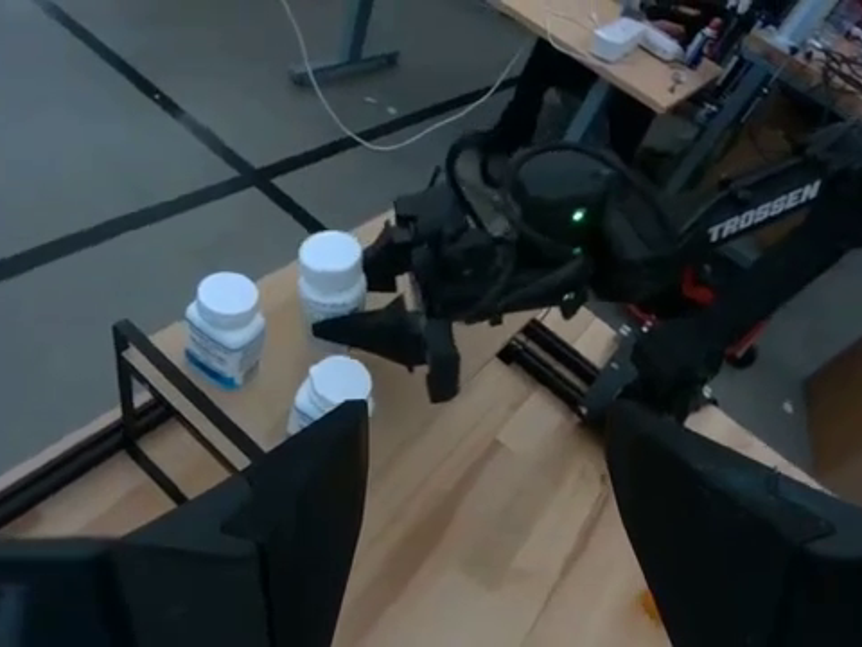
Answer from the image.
### Which side of the white bottle at (223, 315) would you tap to send it toward the middle of the picture, left or right?
left

### If the left and right halves of the photo were swapped, would the white bottle at (223, 315) end up in the left half?
no

